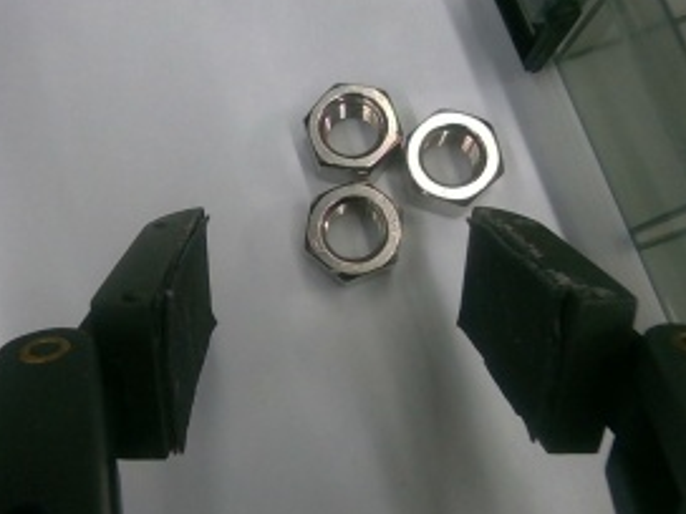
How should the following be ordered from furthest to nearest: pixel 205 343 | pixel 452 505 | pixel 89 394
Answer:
1. pixel 452 505
2. pixel 205 343
3. pixel 89 394

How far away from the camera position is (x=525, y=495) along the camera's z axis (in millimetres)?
124

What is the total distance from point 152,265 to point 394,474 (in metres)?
0.076

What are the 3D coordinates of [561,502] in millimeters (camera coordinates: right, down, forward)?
(48, 54, 123)

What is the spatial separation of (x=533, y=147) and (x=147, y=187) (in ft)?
0.314

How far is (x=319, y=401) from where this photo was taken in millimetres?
127

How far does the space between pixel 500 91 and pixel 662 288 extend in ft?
0.192

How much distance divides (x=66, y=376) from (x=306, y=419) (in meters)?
0.071

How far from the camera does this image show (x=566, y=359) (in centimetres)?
7.6

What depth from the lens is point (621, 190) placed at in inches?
5.09

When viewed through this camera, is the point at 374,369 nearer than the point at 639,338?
No

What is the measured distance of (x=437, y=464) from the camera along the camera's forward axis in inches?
4.91

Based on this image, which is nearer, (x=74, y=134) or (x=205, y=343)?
(x=205, y=343)

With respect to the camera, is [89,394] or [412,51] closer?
[89,394]

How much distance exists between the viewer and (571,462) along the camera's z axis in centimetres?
12.5

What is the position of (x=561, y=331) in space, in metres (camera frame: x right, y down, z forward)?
(0.029, 0.010, 0.076)

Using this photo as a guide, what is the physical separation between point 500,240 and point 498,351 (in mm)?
19

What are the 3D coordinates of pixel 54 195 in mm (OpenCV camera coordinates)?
(-74, -16, 135)

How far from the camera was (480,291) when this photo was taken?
98 mm

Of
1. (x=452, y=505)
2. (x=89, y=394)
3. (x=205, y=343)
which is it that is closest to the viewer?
(x=89, y=394)

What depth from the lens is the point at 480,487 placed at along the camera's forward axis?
0.407 feet

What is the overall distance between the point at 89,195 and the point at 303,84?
62mm

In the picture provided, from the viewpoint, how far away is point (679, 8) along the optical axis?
0.141m
